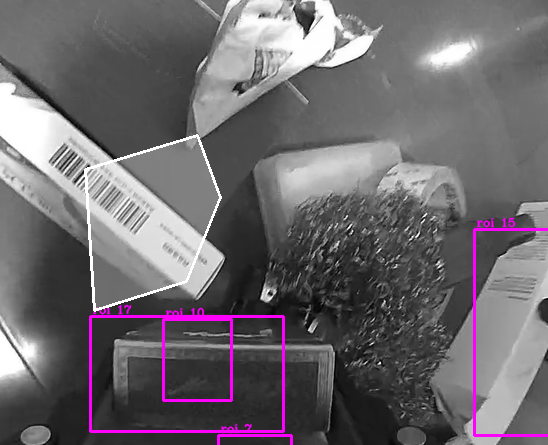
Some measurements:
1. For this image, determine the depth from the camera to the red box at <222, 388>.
88 millimeters
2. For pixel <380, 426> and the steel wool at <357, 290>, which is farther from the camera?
the steel wool at <357, 290>
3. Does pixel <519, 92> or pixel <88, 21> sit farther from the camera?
pixel <519, 92>
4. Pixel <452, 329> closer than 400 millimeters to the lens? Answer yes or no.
yes
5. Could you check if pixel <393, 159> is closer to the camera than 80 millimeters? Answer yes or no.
no
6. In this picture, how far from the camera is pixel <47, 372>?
144 millimeters
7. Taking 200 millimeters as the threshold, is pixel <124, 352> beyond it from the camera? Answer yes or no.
no
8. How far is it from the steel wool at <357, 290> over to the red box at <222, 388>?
81 millimeters
